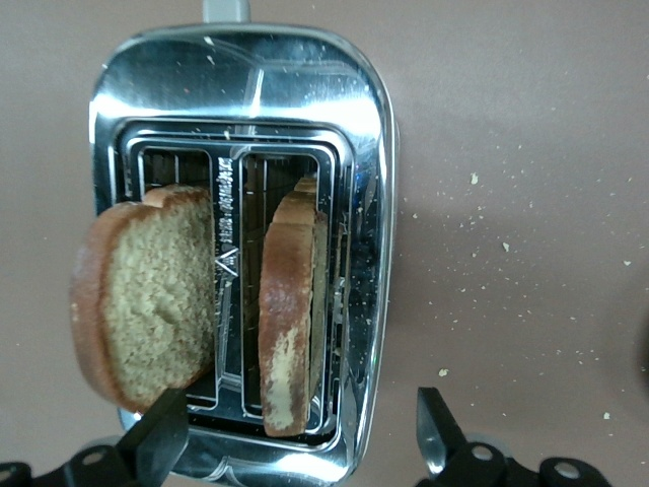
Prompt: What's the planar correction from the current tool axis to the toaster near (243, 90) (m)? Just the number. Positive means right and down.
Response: -0.026, -0.130

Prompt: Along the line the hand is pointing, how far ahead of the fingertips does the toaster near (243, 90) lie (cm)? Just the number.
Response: 1.8

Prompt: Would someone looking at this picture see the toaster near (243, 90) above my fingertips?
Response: yes

